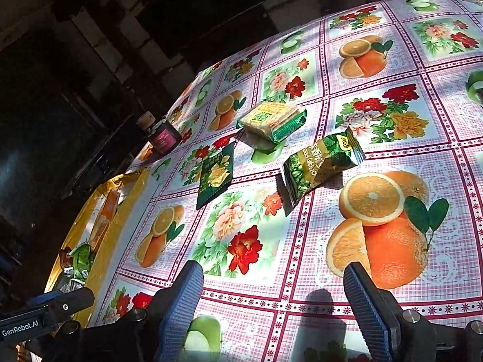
Prompt: Need depth of the dark green packet at (309,168) from the camera.
Response: Close to 188 mm.

Prompt: Whats the length of the dark green packet at (309,168)
Response: I'd guess 69 mm.

